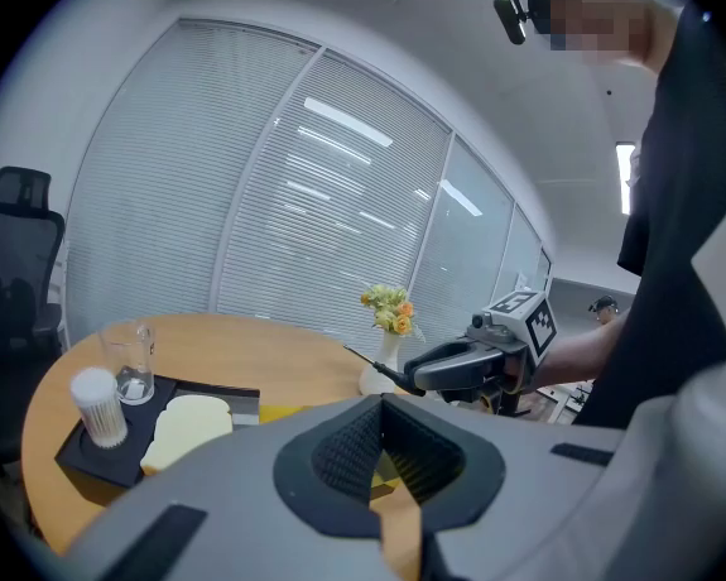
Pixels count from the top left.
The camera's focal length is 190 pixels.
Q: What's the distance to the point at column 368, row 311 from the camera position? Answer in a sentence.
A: I'd say 1.184 metres.
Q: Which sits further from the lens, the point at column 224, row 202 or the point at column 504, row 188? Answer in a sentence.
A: It would be the point at column 504, row 188.
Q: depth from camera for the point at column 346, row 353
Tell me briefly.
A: Roughly 0.781 metres.
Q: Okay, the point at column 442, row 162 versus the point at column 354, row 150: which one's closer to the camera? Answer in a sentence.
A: Pretty sure it's the point at column 354, row 150.
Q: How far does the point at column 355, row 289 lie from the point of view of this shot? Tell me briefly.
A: 1.123 metres.
